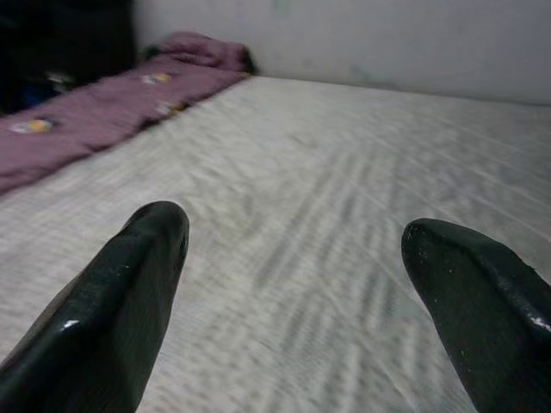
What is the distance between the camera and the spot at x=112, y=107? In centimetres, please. The spot at x=112, y=107 is at a depth of 100 centimetres.
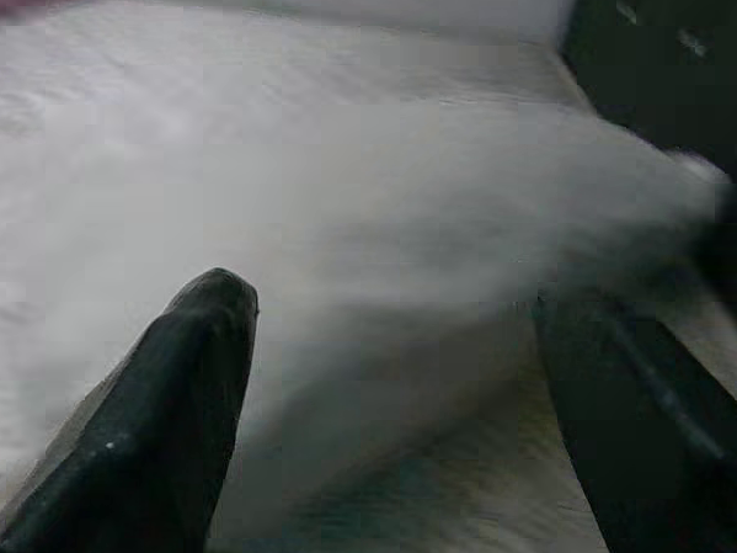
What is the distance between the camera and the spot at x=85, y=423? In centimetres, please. The spot at x=85, y=423 is at a depth of 6 centimetres.
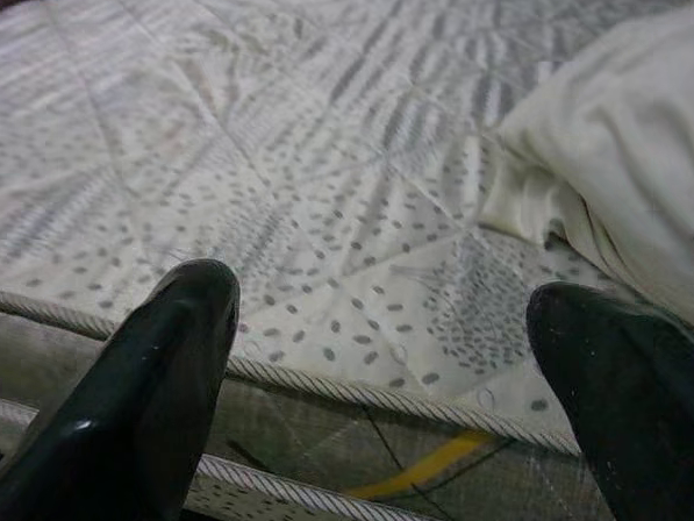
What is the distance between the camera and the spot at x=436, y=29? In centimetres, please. The spot at x=436, y=29 is at a depth of 60 centimetres.
